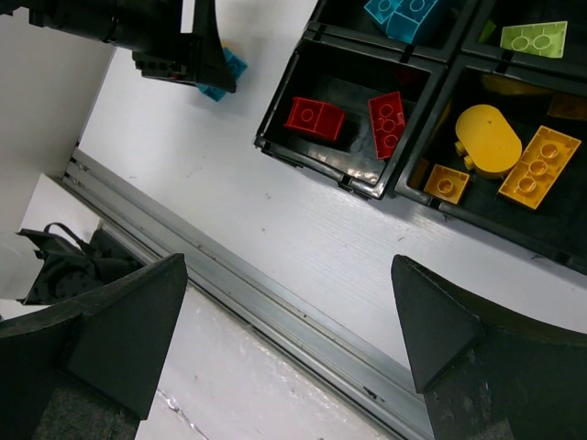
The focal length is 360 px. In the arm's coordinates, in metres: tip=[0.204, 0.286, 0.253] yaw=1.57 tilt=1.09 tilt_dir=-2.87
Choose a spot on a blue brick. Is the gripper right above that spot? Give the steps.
Blue brick: pixel (237, 66)
Spot straight below the gripper: (407, 269)
Offset right in the image ≈ -0.193 m
Offset up in the image ≈ 0.255 m
Image right, in the arm's axes = (cos(yaw), sin(yaw)) = (cos(1.57), sin(1.57)) = (0.001, 1.000)
Image up, in the arm's axes = (-sin(yaw), cos(yaw)) = (-1.000, 0.001)
Move = offset right * image right + offset up * image up = -0.193 * (0.001, 1.000) + 0.255 * (-1.000, 0.001) = (-0.255, -0.193) m
New position = tip + move = (0.204, 0.286) + (-0.255, -0.193) = (-0.051, 0.093) m
Distance to move = sqrt((-0.255)^2 + (-0.193)^2) = 0.320 m
Lined up (within 0.02 m)? 0.320 >= 0.02, so no
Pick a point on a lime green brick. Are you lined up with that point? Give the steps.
Lime green brick: pixel (541, 38)
Spot straight below the gripper: (407, 269)
Offset right in the image ≈ 0.127 m
Offset up in the image ≈ 0.193 m
Image right, in the arm's axes = (cos(yaw), sin(yaw)) = (cos(1.57), sin(1.57)) = (0.001, 1.000)
Image up, in the arm's axes = (-sin(yaw), cos(yaw)) = (-1.000, 0.001)
Move = offset right * image right + offset up * image up = 0.127 * (0.001, 1.000) + 0.193 * (-1.000, 0.001) = (-0.193, 0.127) m
New position = tip + move = (0.204, 0.286) + (-0.193, 0.127) = (0.011, 0.413) m
Distance to move = sqrt((-0.193)^2 + 0.127^2) = 0.231 m
Lined up (within 0.02 m)? 0.231 >= 0.02, so no
